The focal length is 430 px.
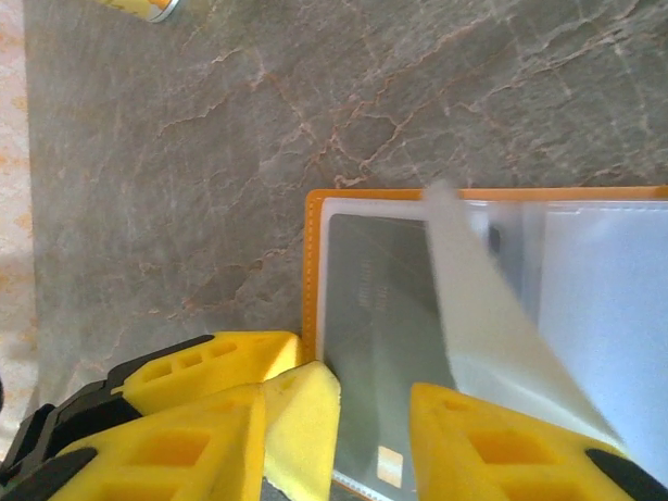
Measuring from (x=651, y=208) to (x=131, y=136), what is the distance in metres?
0.28

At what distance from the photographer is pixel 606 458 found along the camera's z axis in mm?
61

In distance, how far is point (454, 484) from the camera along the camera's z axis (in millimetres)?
63

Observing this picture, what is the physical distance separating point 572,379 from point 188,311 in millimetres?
189

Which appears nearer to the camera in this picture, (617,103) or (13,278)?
(617,103)

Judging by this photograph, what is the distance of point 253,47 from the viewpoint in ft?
0.59

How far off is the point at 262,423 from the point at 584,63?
10.9cm

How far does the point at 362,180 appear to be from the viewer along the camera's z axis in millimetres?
143

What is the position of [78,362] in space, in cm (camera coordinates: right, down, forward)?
(-21.8, 9.5, 36.3)

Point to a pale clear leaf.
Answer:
[496, 313]

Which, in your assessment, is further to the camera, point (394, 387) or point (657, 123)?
point (394, 387)

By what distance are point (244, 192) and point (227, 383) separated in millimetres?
82

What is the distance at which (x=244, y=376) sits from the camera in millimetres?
152

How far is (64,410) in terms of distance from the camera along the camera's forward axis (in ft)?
0.47

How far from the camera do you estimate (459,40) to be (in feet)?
0.39

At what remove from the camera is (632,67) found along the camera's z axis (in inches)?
3.57

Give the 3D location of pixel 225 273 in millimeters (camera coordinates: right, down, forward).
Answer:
(-52, 11, 202)

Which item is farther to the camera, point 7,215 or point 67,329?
point 7,215
